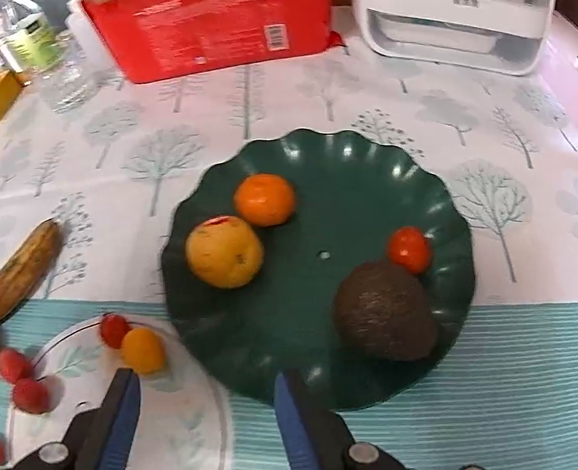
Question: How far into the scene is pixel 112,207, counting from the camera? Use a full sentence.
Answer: The distance between the lens and pixel 112,207 is 14.3 inches.

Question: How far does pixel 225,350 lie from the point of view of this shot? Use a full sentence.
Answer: Pixel 225,350 has a depth from the camera of 10.2 inches.

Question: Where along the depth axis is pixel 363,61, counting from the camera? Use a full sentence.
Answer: Pixel 363,61 lies at roughly 18.2 inches from the camera.

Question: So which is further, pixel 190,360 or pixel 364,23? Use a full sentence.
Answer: Of the pair pixel 190,360 and pixel 364,23, the one farther out is pixel 364,23.

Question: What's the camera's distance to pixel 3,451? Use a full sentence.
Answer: In this image, the depth of pixel 3,451 is roughly 9.0 inches.

